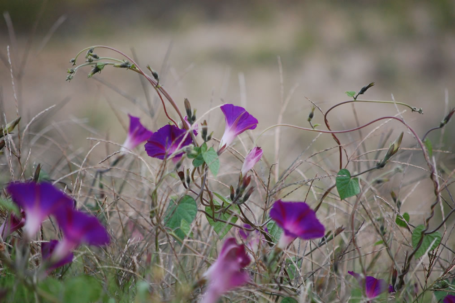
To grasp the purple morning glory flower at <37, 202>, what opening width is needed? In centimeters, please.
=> 4.7 cm
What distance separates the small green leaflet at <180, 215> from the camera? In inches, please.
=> 18.5 in
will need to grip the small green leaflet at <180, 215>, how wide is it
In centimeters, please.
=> 3.7 cm
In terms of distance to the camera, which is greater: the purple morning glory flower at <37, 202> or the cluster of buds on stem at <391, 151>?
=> the cluster of buds on stem
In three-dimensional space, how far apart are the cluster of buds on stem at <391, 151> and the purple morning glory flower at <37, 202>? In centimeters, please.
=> 31.5 cm
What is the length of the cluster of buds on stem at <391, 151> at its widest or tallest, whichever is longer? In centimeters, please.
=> 4.0 cm
